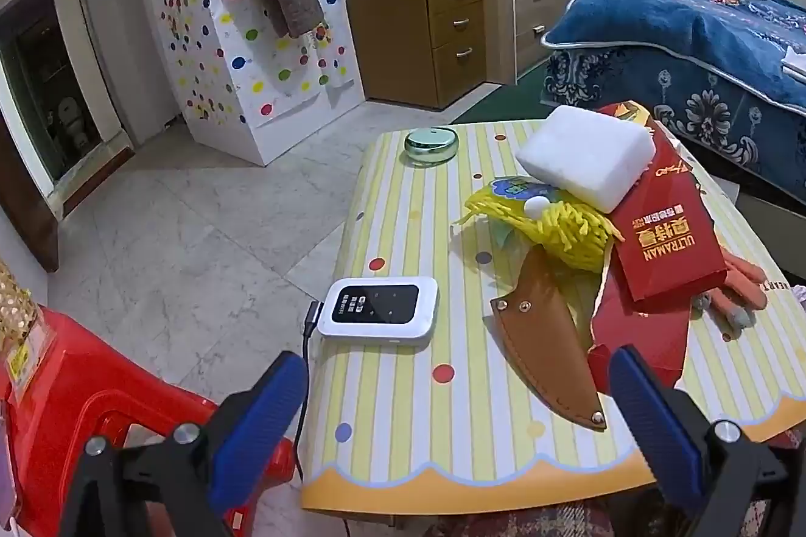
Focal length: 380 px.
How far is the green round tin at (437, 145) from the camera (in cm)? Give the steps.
Actual size ≈ 6.8 cm
Edge pixels: (403, 148), (458, 144)
Apparent size = √((458 - 403)² + (148 - 144)²) = 55 px
Depth = focal length × actual size / apparent size = 380 × 6.8 / 55 = 47.0 cm
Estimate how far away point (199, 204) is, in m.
1.24
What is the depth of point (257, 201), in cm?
119.8
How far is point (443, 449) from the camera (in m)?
0.22
